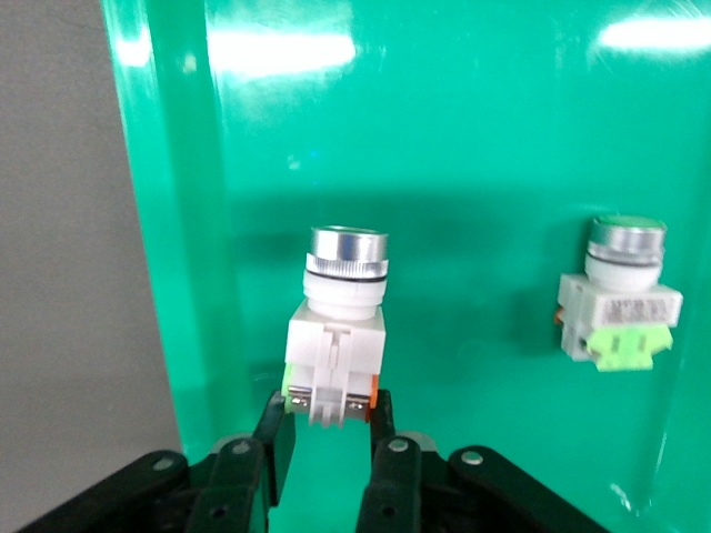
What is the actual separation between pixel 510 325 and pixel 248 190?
134mm

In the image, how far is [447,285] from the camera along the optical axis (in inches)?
7.71

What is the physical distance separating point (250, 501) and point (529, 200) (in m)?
0.158

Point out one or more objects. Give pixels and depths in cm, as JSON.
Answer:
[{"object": "orange-red-marked button", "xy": [339, 333], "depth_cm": 13.9}]

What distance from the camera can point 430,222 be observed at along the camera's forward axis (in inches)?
7.33

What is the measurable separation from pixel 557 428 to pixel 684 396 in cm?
6.5

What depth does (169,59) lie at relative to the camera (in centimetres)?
14.1

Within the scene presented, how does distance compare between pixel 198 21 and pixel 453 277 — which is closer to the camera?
pixel 198 21

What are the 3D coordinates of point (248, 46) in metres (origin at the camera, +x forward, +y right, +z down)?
(0.160, -0.041, -0.084)

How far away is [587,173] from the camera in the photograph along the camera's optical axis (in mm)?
185

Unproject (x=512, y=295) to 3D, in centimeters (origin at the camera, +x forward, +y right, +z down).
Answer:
(20.0, 7.1, 1.1)

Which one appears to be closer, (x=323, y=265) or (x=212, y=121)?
(x=323, y=265)

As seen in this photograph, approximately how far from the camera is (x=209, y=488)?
0.095 metres

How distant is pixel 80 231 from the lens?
0.581 feet

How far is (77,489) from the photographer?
0.706 ft

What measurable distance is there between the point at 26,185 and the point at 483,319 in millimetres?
202

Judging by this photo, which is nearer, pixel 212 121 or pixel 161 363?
pixel 212 121

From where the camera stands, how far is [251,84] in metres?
0.164
